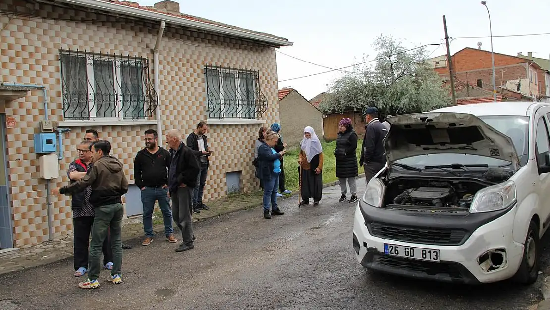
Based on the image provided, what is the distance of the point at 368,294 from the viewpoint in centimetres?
449

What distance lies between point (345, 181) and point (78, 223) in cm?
592

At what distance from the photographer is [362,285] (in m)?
4.76

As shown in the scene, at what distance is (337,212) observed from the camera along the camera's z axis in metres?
8.76

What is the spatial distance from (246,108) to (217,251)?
223 inches

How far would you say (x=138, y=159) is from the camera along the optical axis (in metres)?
7.02

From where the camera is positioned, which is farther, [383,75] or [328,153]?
[383,75]

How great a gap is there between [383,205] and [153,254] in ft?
11.8

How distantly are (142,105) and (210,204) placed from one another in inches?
105

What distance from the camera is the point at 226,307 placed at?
14.4 feet

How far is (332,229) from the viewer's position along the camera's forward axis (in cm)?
736

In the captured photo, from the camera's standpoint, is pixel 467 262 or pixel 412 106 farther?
pixel 412 106

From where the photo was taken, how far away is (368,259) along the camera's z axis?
15.3ft

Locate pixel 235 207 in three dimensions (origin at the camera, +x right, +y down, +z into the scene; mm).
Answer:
(-884, 1153, 9828)

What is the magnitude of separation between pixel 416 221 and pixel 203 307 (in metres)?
2.28

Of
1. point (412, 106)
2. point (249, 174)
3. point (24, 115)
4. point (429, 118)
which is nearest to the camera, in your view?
point (429, 118)

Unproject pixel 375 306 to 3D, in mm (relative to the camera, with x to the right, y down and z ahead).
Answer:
(954, 1434, 4195)

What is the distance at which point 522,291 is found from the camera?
4371 mm

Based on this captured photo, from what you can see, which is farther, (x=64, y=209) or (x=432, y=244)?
(x=64, y=209)

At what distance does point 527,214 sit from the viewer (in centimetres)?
437

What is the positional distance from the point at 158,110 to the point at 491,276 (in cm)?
732

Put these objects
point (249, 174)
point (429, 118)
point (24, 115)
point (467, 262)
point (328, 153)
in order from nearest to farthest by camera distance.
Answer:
1. point (467, 262)
2. point (429, 118)
3. point (24, 115)
4. point (249, 174)
5. point (328, 153)

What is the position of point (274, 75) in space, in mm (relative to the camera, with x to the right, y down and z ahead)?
(-21, -2199, 12305)
